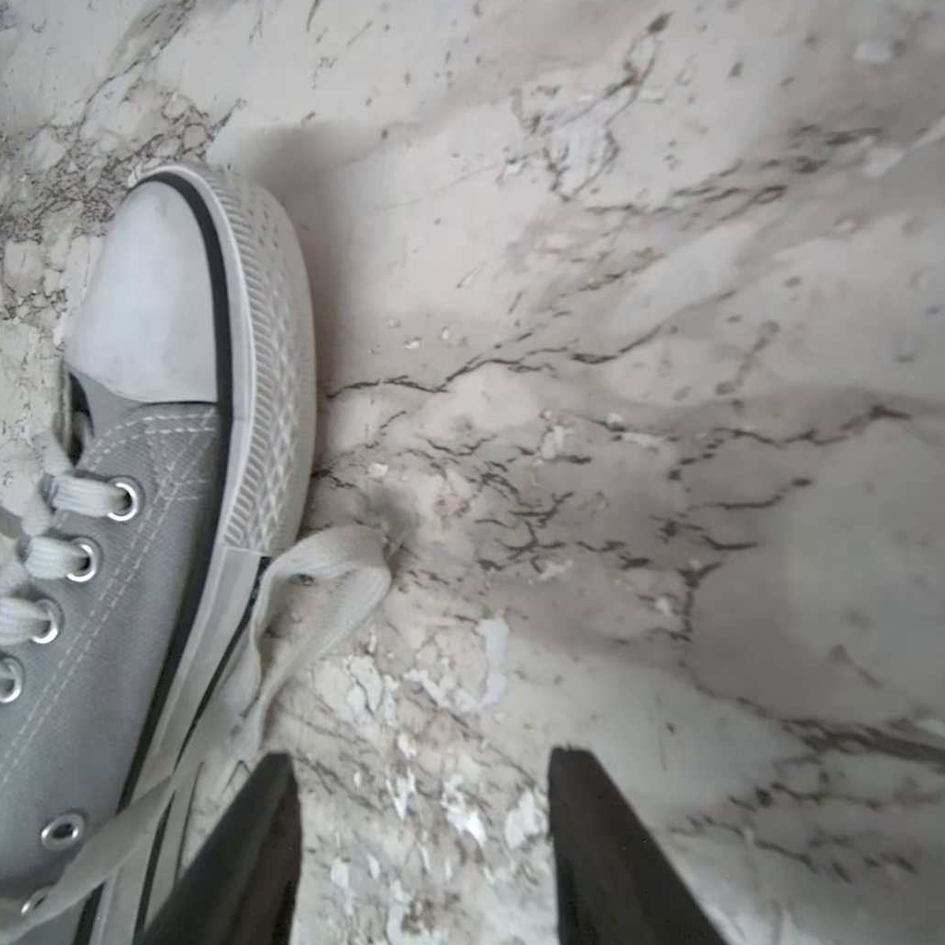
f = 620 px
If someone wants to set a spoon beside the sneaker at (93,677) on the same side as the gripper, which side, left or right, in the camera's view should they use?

right

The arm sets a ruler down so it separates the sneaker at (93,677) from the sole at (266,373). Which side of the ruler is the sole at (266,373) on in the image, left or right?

right

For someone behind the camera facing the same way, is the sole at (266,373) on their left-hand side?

yes

